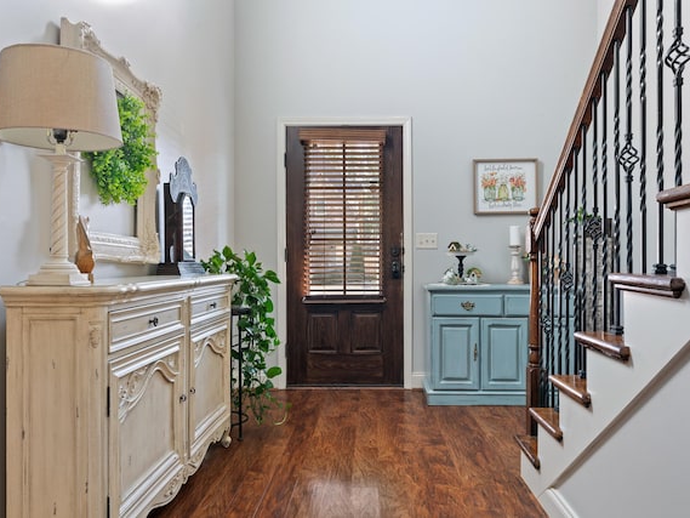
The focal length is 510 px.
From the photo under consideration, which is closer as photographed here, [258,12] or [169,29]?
[169,29]

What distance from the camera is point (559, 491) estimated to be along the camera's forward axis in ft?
5.74

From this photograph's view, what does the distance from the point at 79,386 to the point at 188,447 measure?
0.78 m

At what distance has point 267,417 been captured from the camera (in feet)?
10.6

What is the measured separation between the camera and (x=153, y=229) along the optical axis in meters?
2.49

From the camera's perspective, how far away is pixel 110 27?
2.17 metres

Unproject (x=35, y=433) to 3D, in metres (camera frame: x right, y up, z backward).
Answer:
(-0.86, -0.48, -1.43)

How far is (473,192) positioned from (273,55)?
1915mm

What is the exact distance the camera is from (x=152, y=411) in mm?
1793

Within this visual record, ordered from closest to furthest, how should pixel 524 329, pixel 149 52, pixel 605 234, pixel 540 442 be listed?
pixel 605 234, pixel 540 442, pixel 149 52, pixel 524 329

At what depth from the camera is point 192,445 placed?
2122mm

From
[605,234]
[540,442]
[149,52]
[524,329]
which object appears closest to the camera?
[605,234]

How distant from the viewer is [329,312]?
3.99 meters

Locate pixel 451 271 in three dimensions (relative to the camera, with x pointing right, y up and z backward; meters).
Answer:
(0.80, -0.09, -3.78)

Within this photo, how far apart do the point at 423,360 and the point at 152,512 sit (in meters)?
2.41

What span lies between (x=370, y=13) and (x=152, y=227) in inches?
102

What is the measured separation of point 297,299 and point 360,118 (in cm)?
150

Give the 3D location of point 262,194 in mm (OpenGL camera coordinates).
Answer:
(-649, 508, -4037)

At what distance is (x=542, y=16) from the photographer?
3962mm

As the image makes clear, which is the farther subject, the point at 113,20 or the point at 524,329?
the point at 524,329

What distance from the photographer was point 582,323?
5.97 feet

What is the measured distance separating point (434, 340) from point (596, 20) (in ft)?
9.27

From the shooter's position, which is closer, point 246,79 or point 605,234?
point 605,234
